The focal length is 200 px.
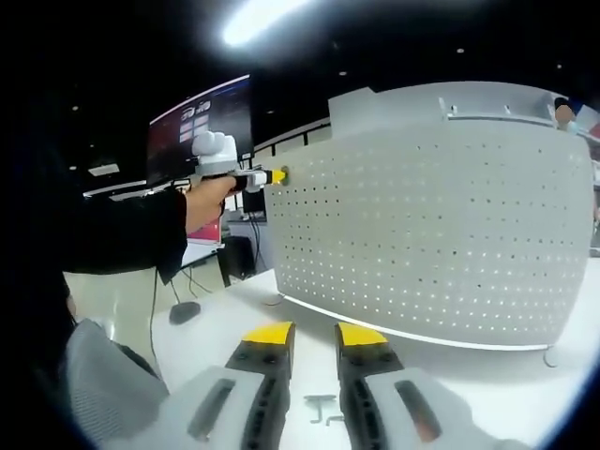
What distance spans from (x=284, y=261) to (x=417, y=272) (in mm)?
317

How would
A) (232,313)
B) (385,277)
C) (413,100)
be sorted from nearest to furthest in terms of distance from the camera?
(385,277) < (232,313) < (413,100)

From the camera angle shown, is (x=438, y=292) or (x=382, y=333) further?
(x=382, y=333)

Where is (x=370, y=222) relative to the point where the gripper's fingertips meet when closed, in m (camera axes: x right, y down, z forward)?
(0.089, -0.068, 0.195)

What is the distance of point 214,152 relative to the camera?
0.271 meters

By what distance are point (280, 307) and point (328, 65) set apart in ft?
8.930

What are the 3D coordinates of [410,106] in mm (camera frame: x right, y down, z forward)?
(1404, -1756, 2156)

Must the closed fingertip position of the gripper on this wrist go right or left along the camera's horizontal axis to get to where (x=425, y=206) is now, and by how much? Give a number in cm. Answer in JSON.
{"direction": "right", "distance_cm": 15.7}

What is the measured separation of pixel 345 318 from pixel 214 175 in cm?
38.9

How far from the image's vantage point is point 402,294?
306mm

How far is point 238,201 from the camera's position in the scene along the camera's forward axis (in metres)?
4.681

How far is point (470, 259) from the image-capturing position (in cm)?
22.2

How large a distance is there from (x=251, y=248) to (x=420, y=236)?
8.568 feet

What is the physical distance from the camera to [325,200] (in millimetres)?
374

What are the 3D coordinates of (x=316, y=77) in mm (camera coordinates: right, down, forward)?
(73, -2132, 2166)

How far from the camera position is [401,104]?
7.296ft

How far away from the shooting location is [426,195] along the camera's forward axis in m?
0.253

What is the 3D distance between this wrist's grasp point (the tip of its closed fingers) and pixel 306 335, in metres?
0.285

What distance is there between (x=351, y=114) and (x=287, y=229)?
291.7 centimetres

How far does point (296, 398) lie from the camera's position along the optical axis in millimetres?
209

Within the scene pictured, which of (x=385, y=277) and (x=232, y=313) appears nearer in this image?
(x=385, y=277)

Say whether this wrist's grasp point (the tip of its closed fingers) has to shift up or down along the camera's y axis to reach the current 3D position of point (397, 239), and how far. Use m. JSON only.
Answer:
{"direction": "up", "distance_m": 0.040}

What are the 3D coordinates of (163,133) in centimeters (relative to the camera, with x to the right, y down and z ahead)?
(-67.2, -44.0, 63.6)

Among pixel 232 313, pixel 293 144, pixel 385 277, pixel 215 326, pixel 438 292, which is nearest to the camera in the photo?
pixel 438 292

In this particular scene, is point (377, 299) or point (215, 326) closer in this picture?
point (377, 299)

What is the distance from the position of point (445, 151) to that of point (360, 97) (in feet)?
10.008

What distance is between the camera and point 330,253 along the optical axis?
393 mm
